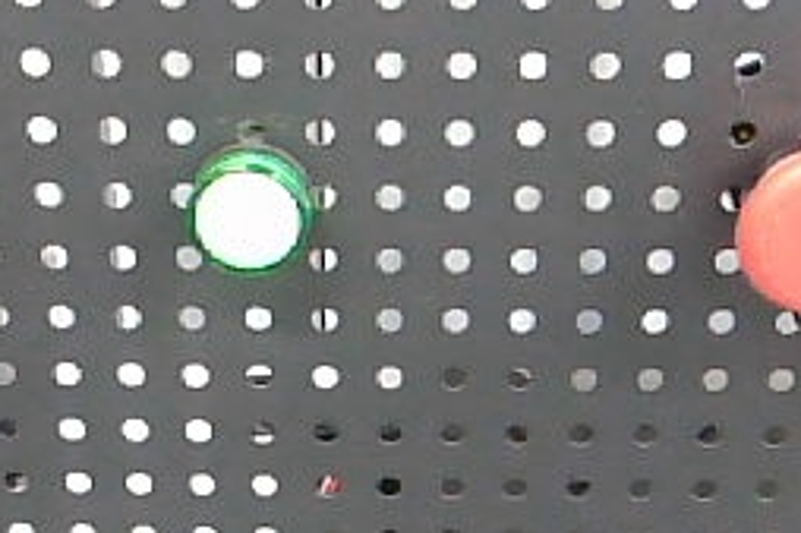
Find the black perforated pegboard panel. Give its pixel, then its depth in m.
(178, 339), 0.374 m
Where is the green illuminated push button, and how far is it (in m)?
(250, 209), 0.346 m
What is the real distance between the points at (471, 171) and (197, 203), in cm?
6.3
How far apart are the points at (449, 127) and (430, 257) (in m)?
0.032
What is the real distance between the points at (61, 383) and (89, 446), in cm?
1.9
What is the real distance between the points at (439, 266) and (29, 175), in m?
0.097
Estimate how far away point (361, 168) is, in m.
0.354
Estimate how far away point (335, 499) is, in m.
0.394
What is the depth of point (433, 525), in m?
0.396
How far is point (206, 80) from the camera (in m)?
0.346
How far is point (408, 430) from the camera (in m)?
0.384
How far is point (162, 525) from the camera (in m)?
0.398
